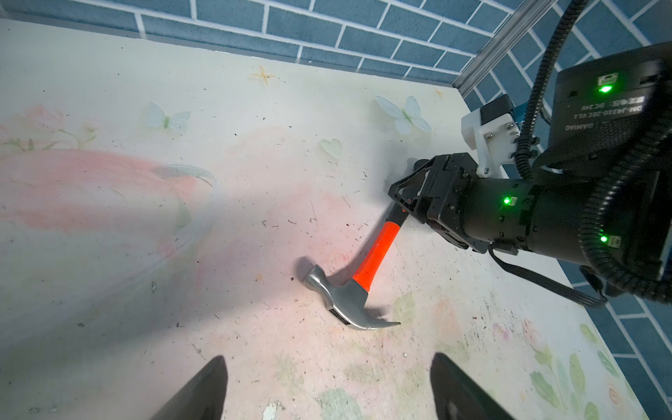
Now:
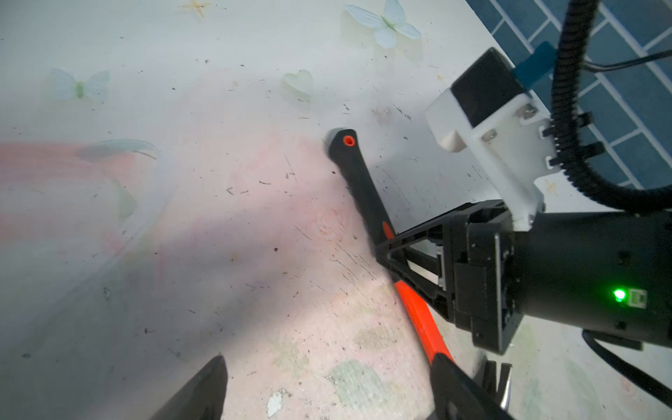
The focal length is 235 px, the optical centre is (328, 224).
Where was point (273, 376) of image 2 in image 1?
[272, 389]
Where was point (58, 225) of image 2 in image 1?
[129, 223]
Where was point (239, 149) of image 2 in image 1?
[276, 191]
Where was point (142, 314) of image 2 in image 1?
[177, 310]
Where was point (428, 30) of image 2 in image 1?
[435, 126]
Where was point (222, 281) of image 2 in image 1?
[245, 297]
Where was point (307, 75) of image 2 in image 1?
[337, 143]
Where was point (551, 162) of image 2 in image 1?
moved
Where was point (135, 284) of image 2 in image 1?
[177, 284]
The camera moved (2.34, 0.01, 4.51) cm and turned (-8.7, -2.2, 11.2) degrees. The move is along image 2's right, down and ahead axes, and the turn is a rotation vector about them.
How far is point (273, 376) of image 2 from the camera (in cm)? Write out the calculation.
In image 1: (272, 389)
Lens distortion: small, but non-square pixels can throw off triangulation
Depth ≈ 16.9 cm
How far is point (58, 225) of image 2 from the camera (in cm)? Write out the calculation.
In image 1: (129, 223)
Lens distortion: small
Without the rotation = (129, 223) rotated by (8.7, 2.2, -11.2) degrees = (144, 225)
Disparity in x = 144 - 58 = 86 px
Pixels from centre = 144 - 328 = -184 px
Depth = (focal length * move right - pixels from centre * move ahead) / disparity = (235 * 2.34 - (-184) * 4.51) / 86 = (549.9 - (-829.84)) / 86 = 1379.74 / 86 = 16.0 cm
